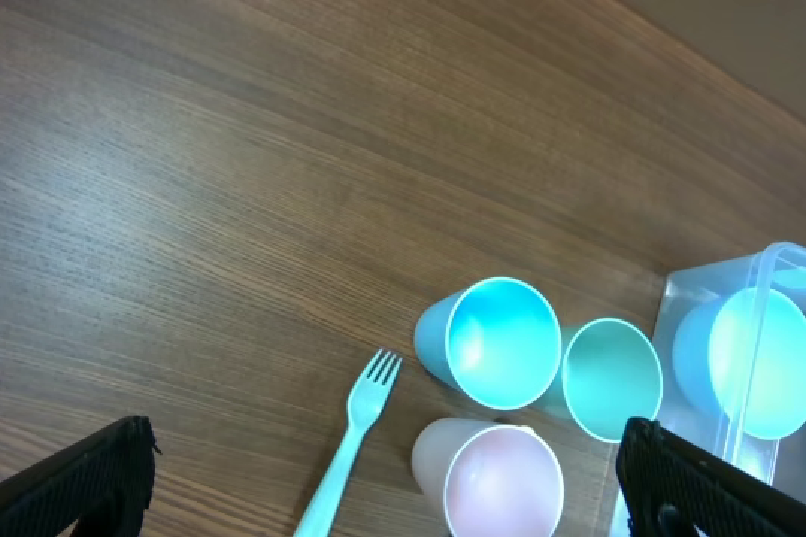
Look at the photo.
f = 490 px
### My fingers vs the container at pixel column 761, row 319: how far apart, left to right?
0.252 m right

### how far the pink cup at pixel column 488, row 476 from gripper fingers
0.225 m

### Need depth of the container at pixel column 761, row 319 from the camera.
0.324 m

### Would the gripper still be short of the blue cup at pixel column 488, row 330 after advancing 0.094 m in the direction it points? Answer yes or no.
yes

